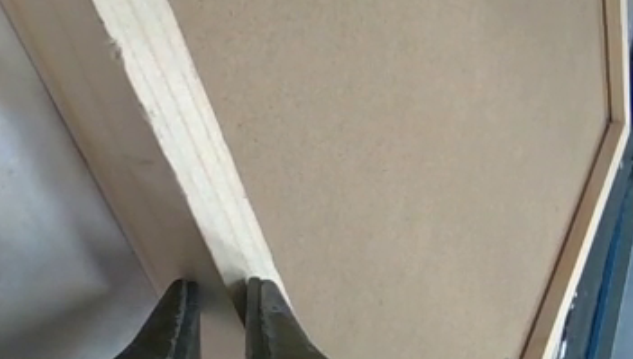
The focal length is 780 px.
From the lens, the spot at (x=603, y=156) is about 45.4 centimeters away.
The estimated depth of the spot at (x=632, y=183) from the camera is 58.5 centimeters.
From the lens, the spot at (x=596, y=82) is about 44.0 centimeters away.
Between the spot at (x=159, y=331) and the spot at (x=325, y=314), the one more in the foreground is the spot at (x=159, y=331).
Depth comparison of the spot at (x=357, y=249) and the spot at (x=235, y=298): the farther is the spot at (x=357, y=249).
